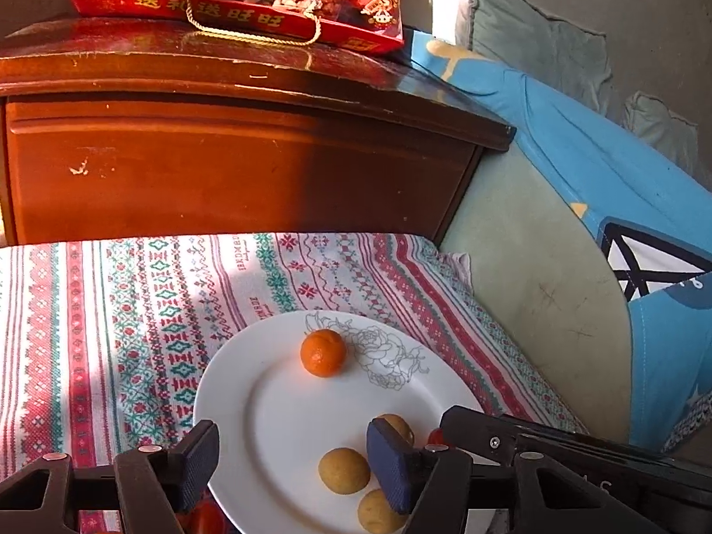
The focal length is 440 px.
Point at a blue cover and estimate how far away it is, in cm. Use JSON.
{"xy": [638, 206], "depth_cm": 26.2}
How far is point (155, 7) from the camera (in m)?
0.387
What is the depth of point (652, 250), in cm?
25.5
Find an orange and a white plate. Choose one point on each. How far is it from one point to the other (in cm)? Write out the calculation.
Orange: at (323, 352), depth ≈ 28.7 cm
White plate: at (278, 417), depth ≈ 26.9 cm
Offset across the image ≈ 4.9 cm
Depth offset = 28.7 - 26.9 = 1.8 cm
Distance = √(offset across the image² + depth offset²) = √(4.9² + 1.8²) = 5.2 cm
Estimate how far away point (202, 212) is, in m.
0.366
